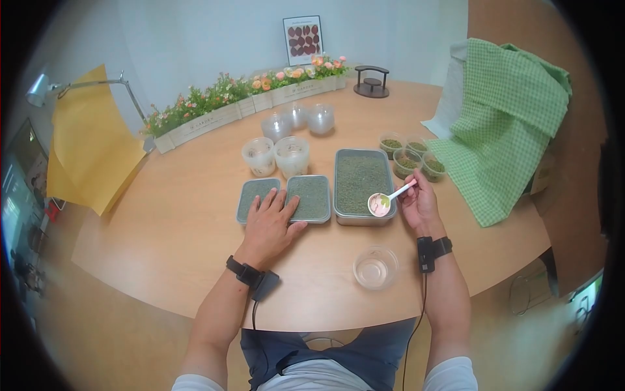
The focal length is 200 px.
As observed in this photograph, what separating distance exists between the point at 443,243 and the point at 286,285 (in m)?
0.333

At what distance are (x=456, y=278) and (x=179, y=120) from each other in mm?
1025

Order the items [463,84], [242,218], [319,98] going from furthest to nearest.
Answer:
[319,98] → [463,84] → [242,218]

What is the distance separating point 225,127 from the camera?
2.672 feet

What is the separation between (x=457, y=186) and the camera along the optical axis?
499 millimetres

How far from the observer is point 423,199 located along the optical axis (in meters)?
0.368

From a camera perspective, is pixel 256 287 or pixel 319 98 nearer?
pixel 256 287

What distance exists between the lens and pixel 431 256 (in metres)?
0.313

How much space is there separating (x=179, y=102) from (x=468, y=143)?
118.5cm

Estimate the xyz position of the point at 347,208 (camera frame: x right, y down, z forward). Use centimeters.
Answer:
(9.1, 4.3, 45.1)

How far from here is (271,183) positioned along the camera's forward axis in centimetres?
52.9

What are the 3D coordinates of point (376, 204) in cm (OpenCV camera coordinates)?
(14.0, 3.2, 39.2)

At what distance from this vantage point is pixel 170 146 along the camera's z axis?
0.735 m

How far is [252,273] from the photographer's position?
0.344 meters

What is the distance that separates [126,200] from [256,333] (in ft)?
2.246

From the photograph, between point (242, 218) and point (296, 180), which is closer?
point (242, 218)

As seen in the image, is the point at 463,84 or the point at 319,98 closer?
the point at 463,84

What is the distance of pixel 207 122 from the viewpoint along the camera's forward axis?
2.516ft

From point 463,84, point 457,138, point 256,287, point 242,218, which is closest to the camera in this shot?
point 256,287

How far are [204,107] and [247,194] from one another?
19.55 inches

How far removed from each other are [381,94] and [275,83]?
0.561m

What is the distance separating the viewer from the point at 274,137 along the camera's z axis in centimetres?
65.3

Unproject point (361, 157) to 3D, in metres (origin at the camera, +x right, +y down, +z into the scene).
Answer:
(0.151, -0.091, 0.548)
